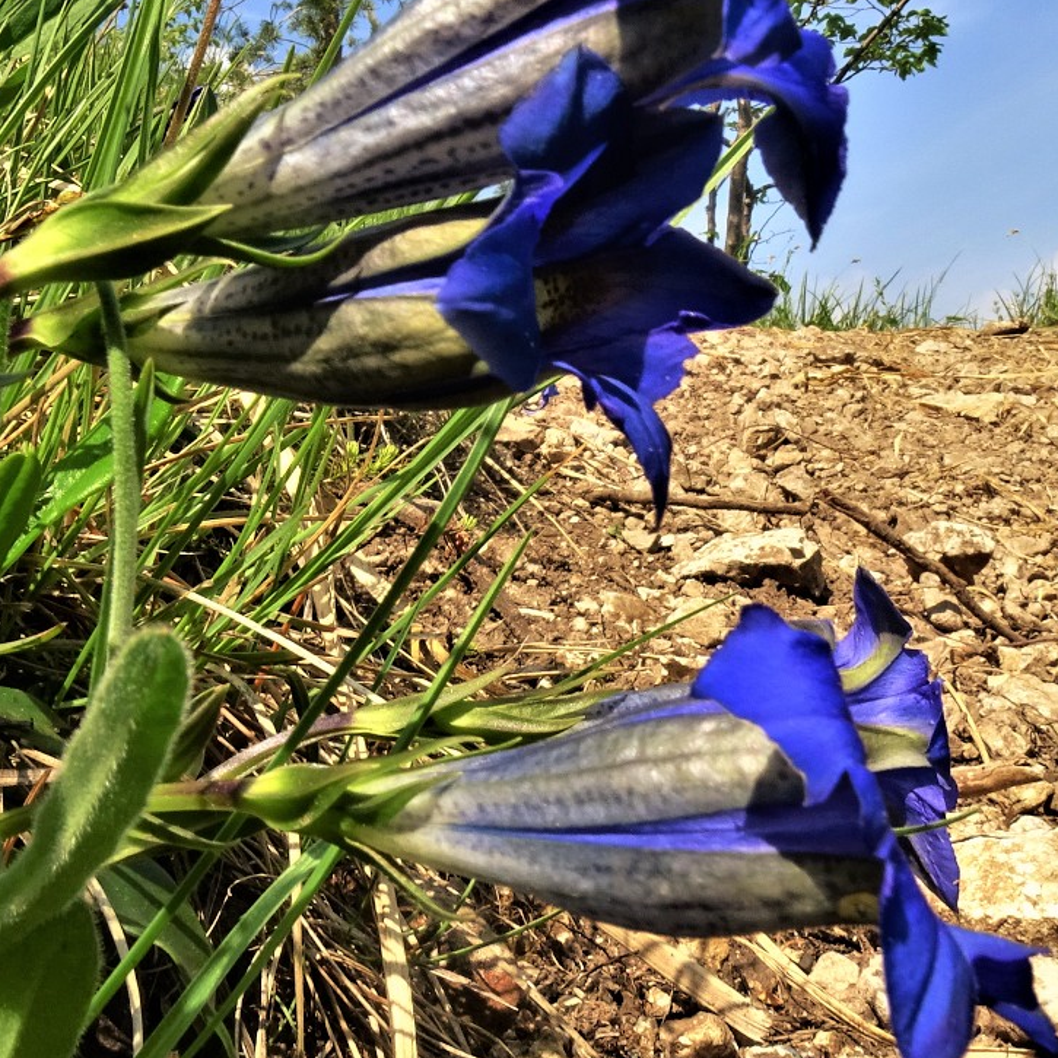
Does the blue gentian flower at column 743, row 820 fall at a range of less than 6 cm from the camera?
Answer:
No.
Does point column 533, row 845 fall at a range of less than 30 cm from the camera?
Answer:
Yes.
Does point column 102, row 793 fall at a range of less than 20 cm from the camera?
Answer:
Yes.
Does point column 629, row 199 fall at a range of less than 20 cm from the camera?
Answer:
Yes.
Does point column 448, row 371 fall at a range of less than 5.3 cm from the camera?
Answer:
No.
